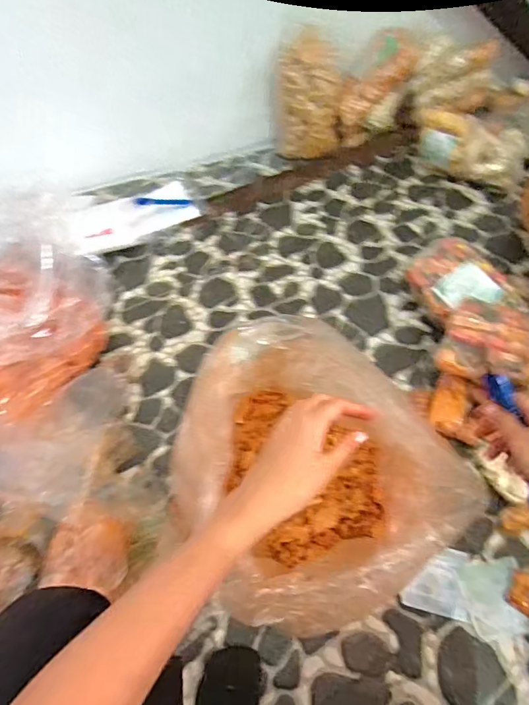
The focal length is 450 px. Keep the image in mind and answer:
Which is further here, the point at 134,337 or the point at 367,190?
the point at 367,190

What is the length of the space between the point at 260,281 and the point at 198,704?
75.5 cm

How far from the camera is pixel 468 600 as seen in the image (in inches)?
25.56

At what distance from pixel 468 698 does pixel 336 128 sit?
1199mm

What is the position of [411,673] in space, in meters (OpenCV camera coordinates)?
(0.192, 0.418, 0.590)

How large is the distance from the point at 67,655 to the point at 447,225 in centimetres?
109.7

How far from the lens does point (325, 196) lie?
1.162 meters

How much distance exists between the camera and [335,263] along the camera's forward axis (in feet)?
3.376

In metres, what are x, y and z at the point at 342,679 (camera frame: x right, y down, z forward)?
(0.103, 0.431, 0.597)

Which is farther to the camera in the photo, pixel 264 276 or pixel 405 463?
pixel 264 276

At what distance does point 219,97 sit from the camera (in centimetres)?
130.0

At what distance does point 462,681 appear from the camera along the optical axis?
0.581 meters

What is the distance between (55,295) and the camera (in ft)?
2.350

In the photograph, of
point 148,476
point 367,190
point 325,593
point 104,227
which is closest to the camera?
point 325,593

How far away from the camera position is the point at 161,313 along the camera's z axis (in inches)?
38.84

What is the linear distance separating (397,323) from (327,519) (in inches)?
18.41

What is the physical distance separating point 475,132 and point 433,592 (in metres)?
1.008

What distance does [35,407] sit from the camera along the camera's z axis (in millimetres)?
801

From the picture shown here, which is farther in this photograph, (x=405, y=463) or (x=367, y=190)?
(x=367, y=190)

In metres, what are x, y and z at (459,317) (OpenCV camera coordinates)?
(0.337, -0.061, 0.785)

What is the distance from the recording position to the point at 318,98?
1.127 metres

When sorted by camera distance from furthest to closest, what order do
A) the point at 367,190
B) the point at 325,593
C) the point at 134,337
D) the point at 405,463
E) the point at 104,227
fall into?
the point at 367,190
the point at 104,227
the point at 134,337
the point at 405,463
the point at 325,593

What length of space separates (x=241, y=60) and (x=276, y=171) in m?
0.323
